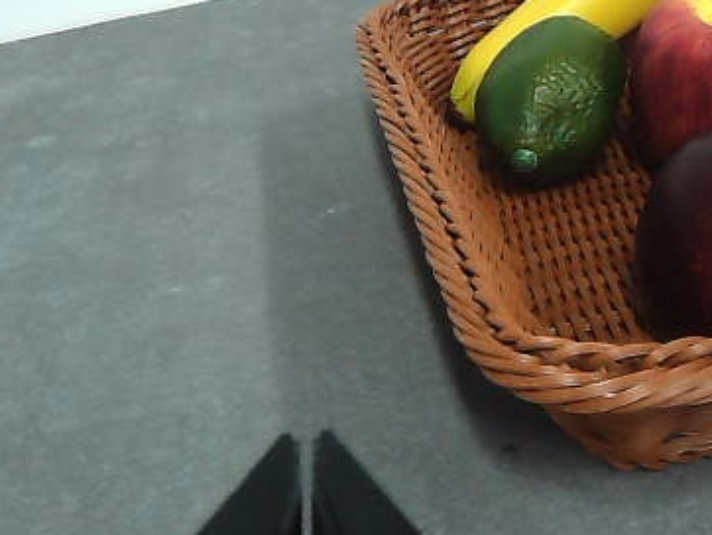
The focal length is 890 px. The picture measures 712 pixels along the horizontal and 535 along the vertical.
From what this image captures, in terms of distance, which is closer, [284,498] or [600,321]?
[284,498]

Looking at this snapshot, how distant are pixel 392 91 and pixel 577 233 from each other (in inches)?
3.56

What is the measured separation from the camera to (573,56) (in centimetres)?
35.2

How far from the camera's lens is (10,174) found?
49.0cm

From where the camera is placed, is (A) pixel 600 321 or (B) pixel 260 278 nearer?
(A) pixel 600 321

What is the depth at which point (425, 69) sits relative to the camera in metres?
0.44

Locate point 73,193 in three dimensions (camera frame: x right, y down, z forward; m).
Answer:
(-0.147, -0.038, 0.458)

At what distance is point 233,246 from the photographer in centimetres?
39.3

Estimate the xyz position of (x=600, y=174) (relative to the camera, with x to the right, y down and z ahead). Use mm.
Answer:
(101, -39, 374)

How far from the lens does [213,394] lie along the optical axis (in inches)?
12.41

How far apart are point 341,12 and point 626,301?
14.91 inches

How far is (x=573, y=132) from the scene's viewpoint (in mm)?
346

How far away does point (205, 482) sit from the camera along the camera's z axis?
0.926ft

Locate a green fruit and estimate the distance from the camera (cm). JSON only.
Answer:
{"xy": [553, 97], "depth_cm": 34.4}

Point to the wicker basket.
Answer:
(530, 303)

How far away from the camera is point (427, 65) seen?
440 mm

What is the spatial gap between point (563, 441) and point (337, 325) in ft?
0.32

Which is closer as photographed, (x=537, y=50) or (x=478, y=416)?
(x=478, y=416)

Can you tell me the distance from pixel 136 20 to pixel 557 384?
0.57 metres
